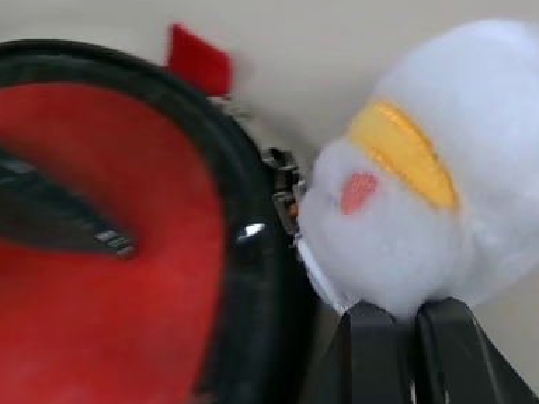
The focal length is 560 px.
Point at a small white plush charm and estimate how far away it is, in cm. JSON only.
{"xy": [459, 174], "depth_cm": 9.0}
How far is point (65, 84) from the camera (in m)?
0.173
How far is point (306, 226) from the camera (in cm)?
10.3
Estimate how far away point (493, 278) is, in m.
0.097
